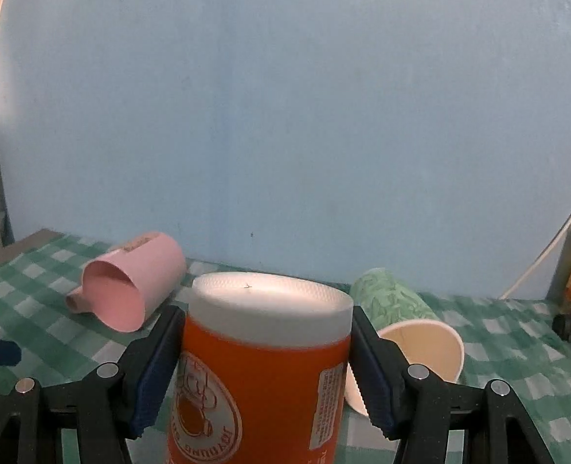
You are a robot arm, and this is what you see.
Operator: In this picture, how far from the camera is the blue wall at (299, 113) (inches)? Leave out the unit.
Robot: 12.7
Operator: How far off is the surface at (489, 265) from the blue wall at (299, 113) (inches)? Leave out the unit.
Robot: 12.5
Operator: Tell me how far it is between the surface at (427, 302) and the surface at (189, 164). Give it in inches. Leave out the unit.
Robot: 13.5
